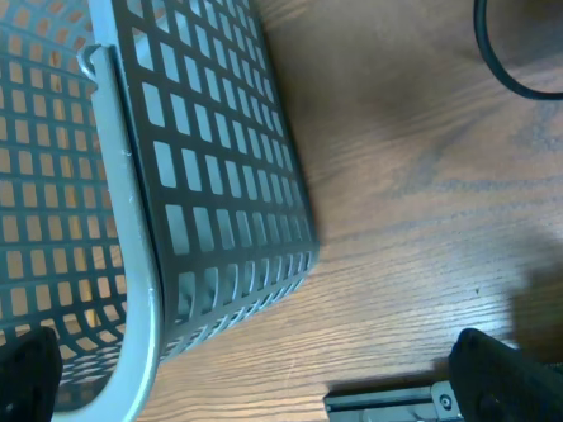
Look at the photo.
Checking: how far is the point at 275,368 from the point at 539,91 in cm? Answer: 35.1 cm.
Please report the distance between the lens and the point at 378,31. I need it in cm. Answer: 39.9 cm.
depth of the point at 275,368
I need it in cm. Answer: 44.0 cm.
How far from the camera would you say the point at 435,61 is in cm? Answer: 37.4 cm.
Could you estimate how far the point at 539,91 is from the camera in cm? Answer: 33.6 cm.
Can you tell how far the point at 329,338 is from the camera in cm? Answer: 41.4 cm.
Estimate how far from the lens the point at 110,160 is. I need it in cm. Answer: 17.2 cm.
